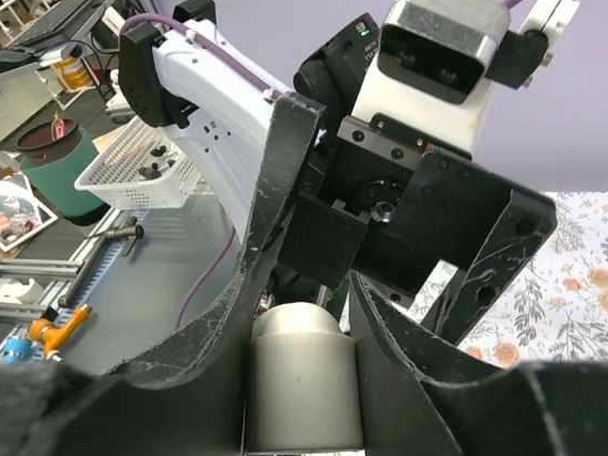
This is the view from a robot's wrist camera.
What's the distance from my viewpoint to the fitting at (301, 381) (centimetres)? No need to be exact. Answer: 11 centimetres.
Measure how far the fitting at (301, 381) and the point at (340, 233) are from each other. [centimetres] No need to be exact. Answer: 12 centimetres.
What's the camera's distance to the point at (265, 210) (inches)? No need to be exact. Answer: 8 inches.
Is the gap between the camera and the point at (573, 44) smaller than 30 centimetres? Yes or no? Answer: No.
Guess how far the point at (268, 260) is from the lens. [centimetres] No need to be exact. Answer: 20 centimetres.
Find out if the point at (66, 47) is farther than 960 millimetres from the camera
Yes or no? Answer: No.
